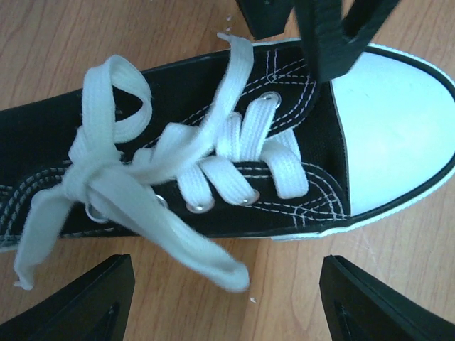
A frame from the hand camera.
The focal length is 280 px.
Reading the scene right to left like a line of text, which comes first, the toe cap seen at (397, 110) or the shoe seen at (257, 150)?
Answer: the toe cap
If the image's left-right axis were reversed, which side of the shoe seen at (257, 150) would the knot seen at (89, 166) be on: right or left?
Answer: right
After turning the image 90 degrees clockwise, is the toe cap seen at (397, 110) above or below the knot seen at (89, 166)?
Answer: below
